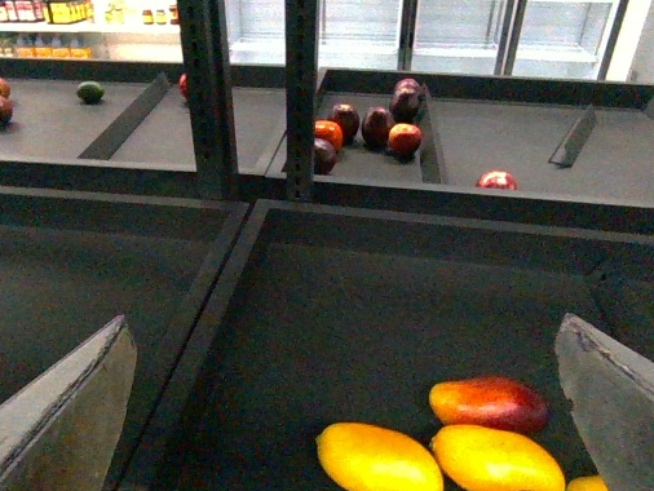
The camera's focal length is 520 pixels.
Shift needed to aim at the small yellow fruit located at (378,463), excluding any forward motion, in cm? Number only. Use signs: + is left and up. (-7.2, -37.3)
